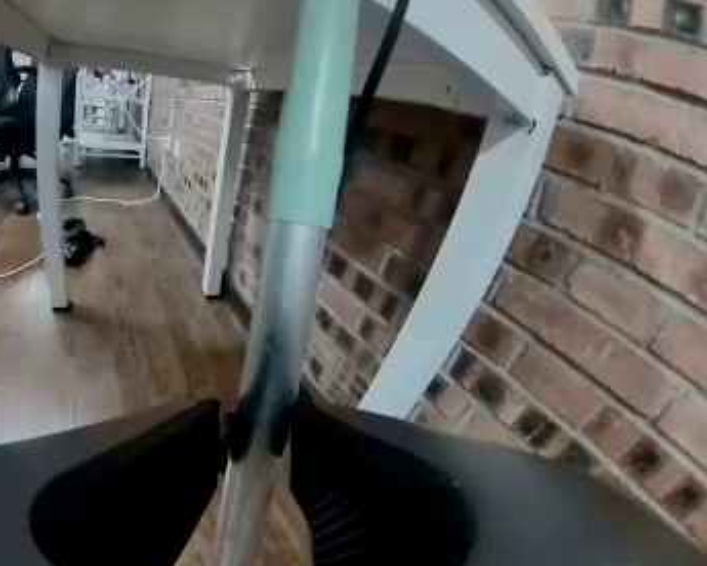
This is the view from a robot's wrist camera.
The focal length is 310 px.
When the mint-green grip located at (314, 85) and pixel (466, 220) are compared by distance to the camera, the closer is the mint-green grip located at (314, 85).
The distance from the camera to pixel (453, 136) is 419mm.
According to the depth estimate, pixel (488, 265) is 346mm from the camera.
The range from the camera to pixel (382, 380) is 428mm.
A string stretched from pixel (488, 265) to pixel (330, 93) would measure 309mm.
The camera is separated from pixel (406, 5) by 96mm.
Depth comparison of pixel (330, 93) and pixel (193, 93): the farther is pixel (193, 93).
